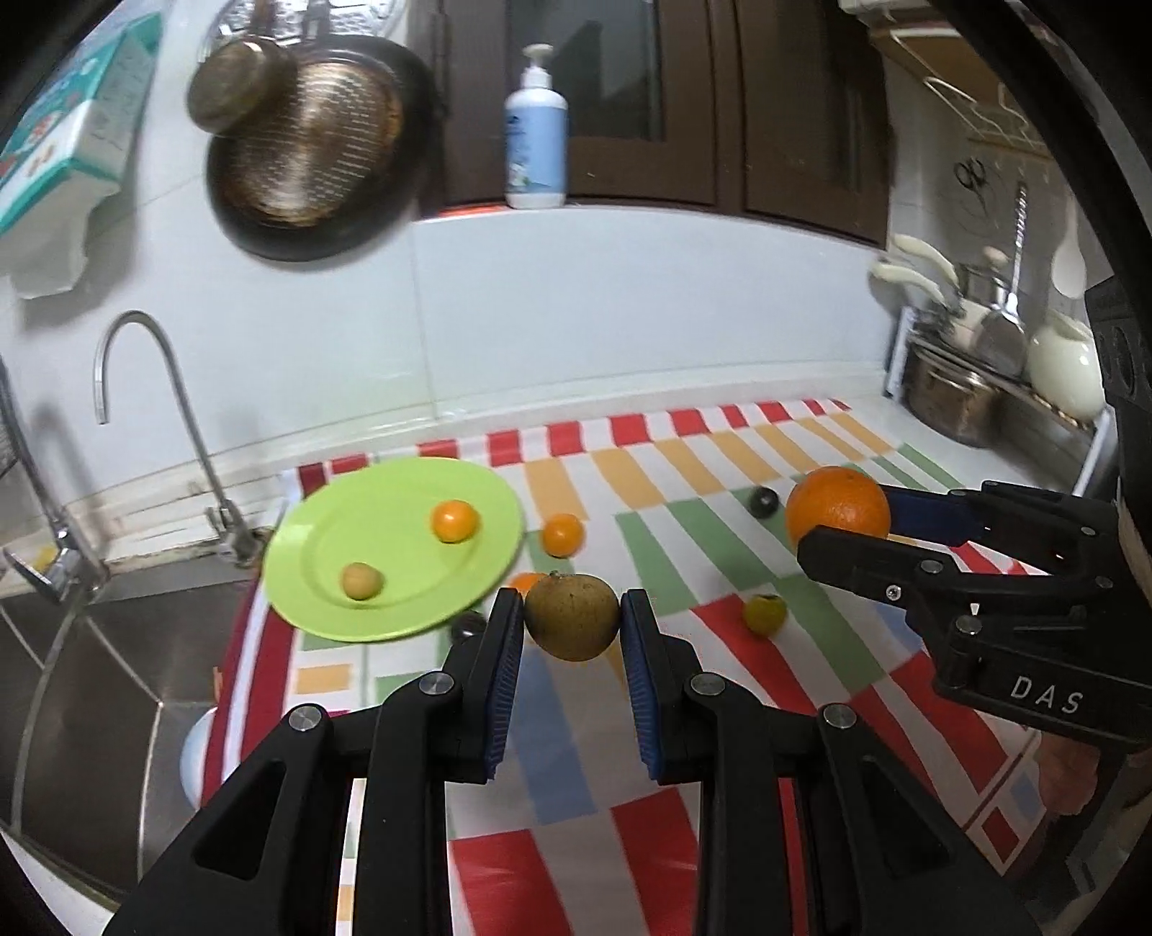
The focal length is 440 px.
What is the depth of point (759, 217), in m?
0.48
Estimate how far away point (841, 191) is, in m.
0.48
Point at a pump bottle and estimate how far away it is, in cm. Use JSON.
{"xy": [537, 130], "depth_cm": 31.3}
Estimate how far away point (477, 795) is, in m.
0.18
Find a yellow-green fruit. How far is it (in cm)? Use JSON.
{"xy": [765, 614], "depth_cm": 24.8}
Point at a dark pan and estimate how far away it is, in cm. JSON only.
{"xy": [317, 152], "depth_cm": 23.0}
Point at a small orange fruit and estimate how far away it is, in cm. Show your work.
Location: (456, 520)
Endpoints: (430, 522), (479, 522)
Size in the image = 479 - 430 = 49 px
Physical size ≈ 3.8 cm
Distance = focal length * physical size / size in the image = 440 * 3.8 / 49 = 34.1 cm
